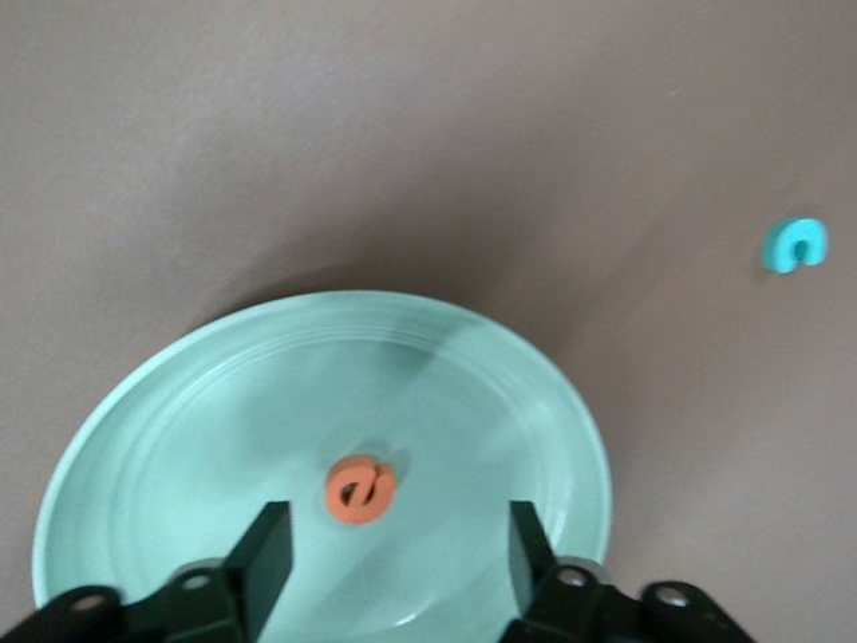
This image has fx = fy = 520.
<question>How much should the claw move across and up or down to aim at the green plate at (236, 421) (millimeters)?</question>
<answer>58 left; 28 up</answer>
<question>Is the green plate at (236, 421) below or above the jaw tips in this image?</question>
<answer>above</answer>
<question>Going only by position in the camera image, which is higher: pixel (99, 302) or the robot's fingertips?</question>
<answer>pixel (99, 302)</answer>
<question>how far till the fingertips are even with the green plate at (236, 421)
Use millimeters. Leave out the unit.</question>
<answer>18</answer>
